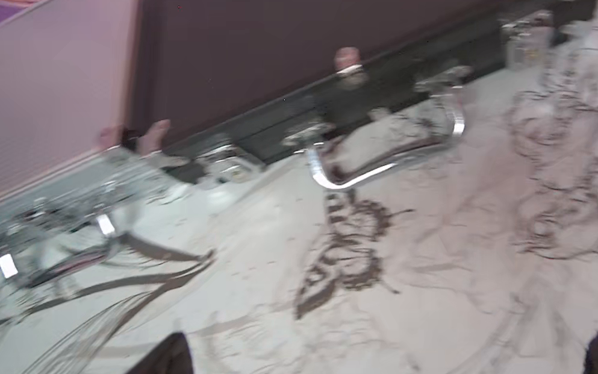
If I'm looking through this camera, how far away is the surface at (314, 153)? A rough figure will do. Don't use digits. Eleven inches
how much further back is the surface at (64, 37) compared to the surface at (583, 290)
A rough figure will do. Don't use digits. Eight inches
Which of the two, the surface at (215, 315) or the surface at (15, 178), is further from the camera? The surface at (15, 178)
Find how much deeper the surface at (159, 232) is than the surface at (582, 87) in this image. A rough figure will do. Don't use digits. Five inches
